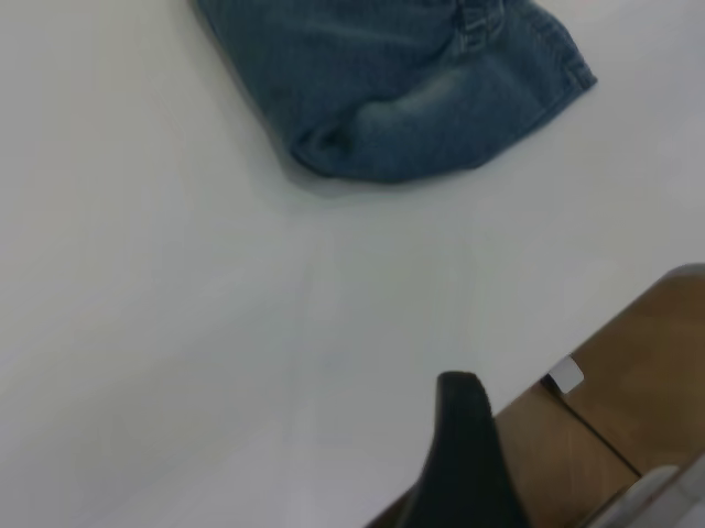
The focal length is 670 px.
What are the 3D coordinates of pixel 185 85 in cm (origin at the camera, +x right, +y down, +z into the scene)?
(-13.5, -14.5, 52.6)

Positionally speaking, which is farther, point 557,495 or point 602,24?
point 557,495

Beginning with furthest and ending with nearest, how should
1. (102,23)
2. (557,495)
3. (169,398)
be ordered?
(557,495)
(102,23)
(169,398)

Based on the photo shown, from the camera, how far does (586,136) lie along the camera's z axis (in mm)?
542

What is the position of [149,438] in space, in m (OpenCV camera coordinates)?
(-0.125, 0.099, 0.403)

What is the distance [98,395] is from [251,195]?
171 millimetres

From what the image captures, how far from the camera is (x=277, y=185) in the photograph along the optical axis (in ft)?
1.615

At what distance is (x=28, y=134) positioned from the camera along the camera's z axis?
49.2cm

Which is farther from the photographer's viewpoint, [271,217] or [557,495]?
[557,495]

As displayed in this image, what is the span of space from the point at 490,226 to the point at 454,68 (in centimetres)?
12.9

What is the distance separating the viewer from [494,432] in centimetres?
10.1

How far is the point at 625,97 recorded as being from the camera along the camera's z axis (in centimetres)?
56.6

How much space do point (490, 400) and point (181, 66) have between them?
48.9 centimetres

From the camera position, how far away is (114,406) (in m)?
0.409

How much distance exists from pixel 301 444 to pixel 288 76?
26.5 cm

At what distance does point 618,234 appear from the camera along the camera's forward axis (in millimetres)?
505

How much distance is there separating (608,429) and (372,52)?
91.2 cm

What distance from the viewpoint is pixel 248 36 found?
513 mm

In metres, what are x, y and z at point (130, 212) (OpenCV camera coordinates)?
(-0.159, -0.041, 0.471)

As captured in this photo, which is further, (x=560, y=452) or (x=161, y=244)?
(x=560, y=452)

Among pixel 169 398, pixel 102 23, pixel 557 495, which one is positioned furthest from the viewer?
pixel 557 495

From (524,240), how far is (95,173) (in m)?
0.312

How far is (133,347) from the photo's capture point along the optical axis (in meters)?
0.427
